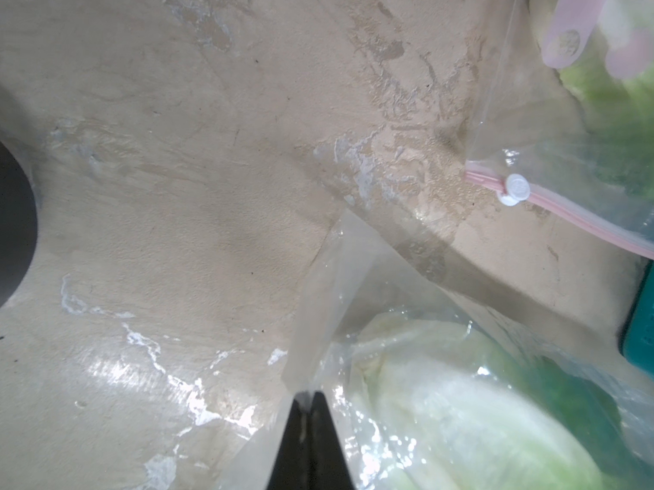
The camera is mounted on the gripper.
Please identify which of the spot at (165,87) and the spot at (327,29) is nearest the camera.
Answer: spot at (165,87)
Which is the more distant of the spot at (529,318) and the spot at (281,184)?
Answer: spot at (529,318)
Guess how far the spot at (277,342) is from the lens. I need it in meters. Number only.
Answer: 0.167
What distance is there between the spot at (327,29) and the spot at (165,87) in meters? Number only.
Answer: 0.093
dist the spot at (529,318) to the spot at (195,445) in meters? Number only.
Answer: 0.254
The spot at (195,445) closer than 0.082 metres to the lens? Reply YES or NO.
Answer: NO.
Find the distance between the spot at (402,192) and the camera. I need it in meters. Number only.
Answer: 0.190
